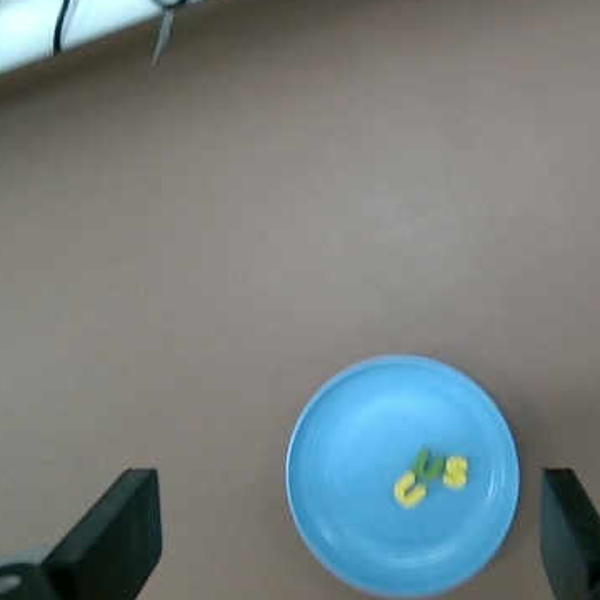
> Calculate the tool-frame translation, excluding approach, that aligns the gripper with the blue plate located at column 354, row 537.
2.4 cm to the left; 23.1 cm down.
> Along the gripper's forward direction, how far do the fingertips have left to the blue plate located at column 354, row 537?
About 37.3 cm.
